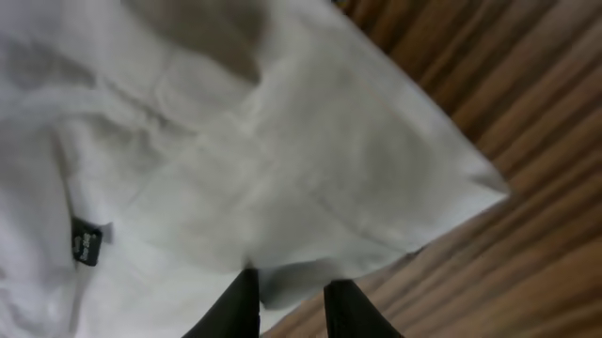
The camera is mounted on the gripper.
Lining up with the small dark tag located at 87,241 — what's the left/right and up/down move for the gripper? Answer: left 7.0 cm; up 0.7 cm
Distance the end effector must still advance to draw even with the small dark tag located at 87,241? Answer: approx. 0.9 cm
